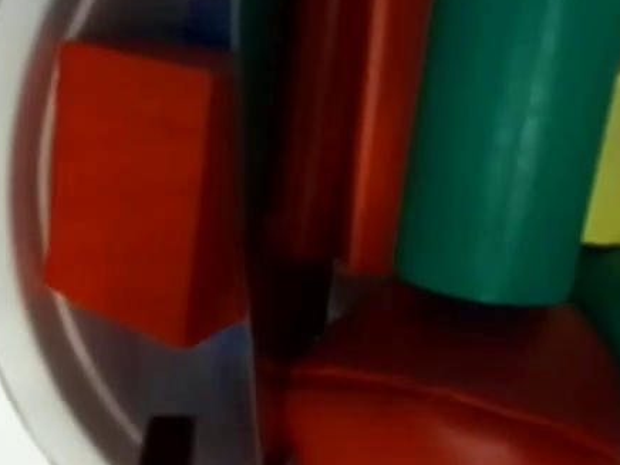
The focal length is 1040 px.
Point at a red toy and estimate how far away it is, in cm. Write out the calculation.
Pixel: (141, 260)
Endpoints: (144, 332), (149, 44)
Apparent size = sqrt((149 - 144)^2 + (332 - 44)^2) = 288 px
Physical size ≈ 4.2 cm
Depth = focal length * physical size / apparent size = 1040 * 4.2 / 288 = 15.2 cm
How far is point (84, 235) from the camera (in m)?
0.16
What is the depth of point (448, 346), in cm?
16.8
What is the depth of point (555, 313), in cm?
17.9
